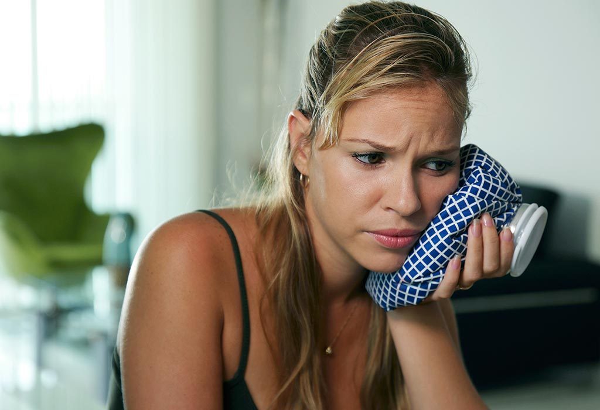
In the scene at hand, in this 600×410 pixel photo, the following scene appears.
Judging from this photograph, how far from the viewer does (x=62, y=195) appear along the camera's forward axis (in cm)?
456

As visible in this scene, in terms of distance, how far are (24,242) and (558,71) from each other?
9.85ft

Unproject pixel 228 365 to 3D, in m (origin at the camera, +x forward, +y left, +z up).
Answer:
(1.16, 0.12, -0.26)

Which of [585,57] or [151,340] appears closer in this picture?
[151,340]

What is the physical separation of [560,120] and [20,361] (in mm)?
3064

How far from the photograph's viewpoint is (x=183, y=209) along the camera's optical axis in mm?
5879

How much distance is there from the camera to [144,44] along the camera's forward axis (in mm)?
5516

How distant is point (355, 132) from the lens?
3.43 ft

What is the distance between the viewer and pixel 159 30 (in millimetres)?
5590

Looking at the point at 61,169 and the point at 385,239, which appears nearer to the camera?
the point at 385,239

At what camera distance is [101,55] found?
5.25 metres

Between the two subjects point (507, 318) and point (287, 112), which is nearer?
point (287, 112)

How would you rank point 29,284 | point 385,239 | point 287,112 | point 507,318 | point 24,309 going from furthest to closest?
1. point 24,309
2. point 29,284
3. point 507,318
4. point 287,112
5. point 385,239

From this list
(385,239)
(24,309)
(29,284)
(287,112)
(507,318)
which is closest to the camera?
(385,239)

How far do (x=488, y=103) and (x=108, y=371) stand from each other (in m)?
2.35

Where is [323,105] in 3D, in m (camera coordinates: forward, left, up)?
(1.09, -0.04, 0.15)

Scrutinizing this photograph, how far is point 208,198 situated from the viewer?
19.7ft

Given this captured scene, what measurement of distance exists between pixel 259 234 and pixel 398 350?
33 centimetres

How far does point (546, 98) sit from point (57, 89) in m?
3.31

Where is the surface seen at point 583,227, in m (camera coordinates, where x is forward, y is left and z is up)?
(3.50, -1.40, -0.11)

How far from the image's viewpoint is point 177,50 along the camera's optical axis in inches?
225

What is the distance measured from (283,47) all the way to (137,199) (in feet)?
6.00

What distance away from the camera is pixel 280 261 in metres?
1.22
